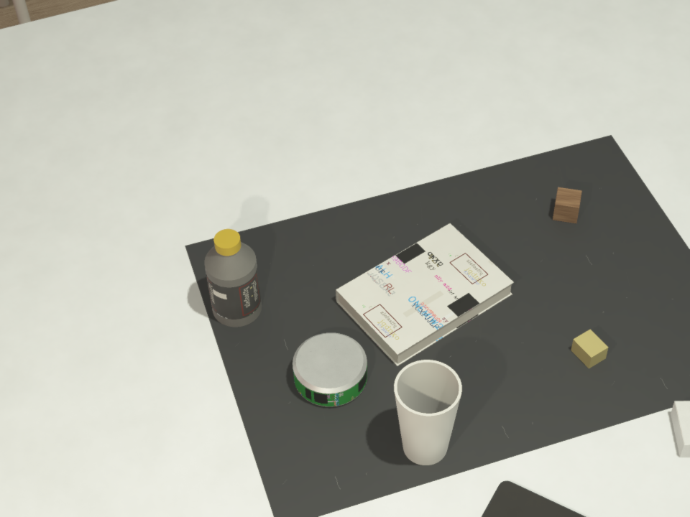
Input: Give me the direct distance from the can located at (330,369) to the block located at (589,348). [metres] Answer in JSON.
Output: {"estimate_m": 0.30}
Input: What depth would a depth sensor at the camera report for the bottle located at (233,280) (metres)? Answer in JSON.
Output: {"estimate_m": 1.41}
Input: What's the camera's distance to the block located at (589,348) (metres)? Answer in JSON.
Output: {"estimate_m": 1.41}
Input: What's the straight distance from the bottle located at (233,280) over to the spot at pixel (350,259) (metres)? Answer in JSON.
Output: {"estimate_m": 0.19}
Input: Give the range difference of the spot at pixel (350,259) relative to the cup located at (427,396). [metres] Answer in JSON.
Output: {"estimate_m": 0.21}
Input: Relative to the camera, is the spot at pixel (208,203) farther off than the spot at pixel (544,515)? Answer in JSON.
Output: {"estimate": true}
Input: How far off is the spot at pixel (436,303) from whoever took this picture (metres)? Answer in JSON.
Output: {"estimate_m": 1.46}
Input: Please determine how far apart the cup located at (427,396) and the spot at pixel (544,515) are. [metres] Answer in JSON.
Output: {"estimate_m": 0.18}
